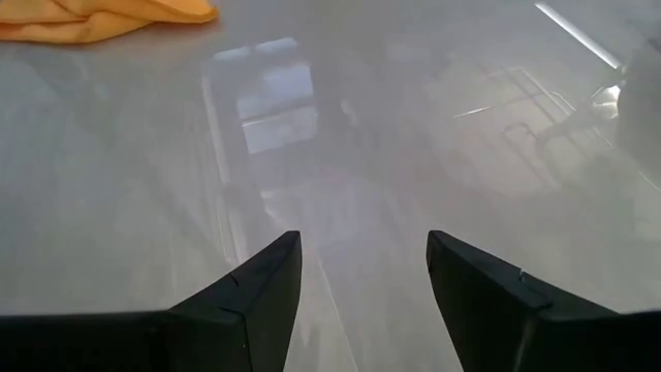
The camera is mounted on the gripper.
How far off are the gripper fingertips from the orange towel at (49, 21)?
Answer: approximately 34.9 centimetres
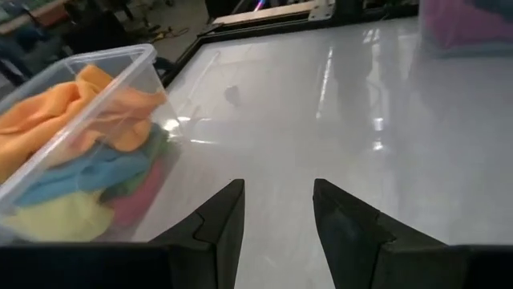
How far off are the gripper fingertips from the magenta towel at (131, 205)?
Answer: approximately 26.9 centimetres
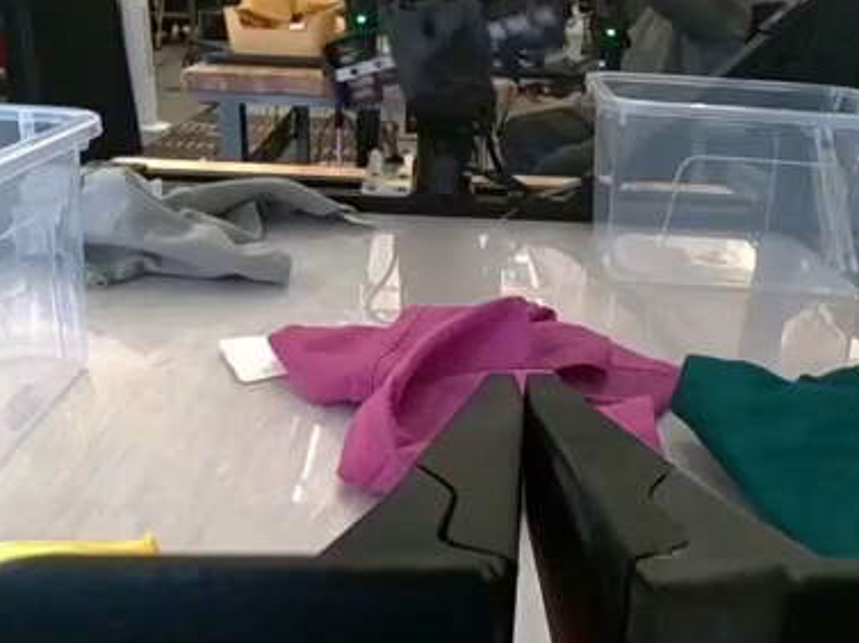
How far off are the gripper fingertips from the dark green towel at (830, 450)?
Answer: approximately 32.0 centimetres
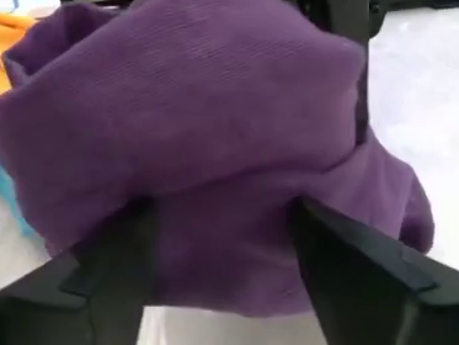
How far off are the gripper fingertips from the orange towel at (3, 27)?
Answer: approximately 39.9 centimetres
